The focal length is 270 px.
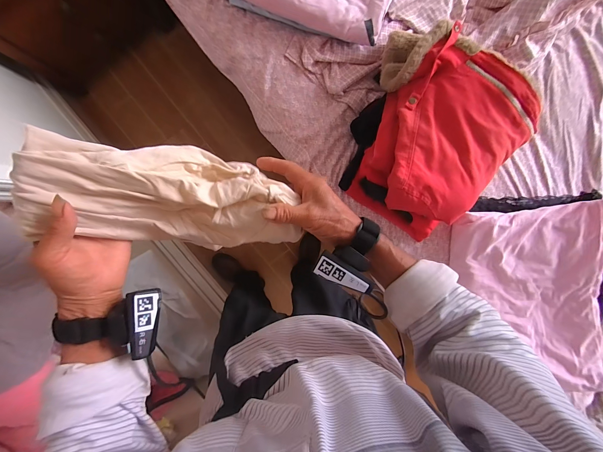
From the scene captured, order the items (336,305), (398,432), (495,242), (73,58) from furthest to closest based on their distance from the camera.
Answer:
(73,58) → (495,242) → (336,305) → (398,432)

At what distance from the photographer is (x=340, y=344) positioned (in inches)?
15.90

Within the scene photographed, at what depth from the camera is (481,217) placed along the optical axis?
675 mm

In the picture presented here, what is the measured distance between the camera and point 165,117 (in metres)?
1.24

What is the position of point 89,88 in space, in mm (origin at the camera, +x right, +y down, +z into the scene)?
(-899, -582, 1155)

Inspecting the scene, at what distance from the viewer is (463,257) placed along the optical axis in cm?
71.1

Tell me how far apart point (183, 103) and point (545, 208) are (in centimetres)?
134.2

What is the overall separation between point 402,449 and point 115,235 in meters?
0.34

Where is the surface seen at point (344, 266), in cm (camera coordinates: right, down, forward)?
(5.0, 4.7, 31.9)

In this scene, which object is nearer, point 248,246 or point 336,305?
point 336,305

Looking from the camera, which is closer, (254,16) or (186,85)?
(254,16)

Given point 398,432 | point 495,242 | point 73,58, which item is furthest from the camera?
point 73,58

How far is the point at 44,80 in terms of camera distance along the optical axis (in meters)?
1.08

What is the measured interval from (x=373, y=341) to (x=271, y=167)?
0.31 metres

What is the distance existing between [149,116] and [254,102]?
745 millimetres

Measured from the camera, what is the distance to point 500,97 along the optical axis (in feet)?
1.78

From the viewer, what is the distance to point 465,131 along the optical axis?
556 millimetres

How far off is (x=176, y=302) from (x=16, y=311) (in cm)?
65.2

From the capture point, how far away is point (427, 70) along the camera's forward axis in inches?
21.87

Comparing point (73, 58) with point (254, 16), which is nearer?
point (254, 16)

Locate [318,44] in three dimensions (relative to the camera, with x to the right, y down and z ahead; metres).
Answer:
(0.042, -0.446, 0.669)

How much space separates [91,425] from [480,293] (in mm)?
818

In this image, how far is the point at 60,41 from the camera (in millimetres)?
915
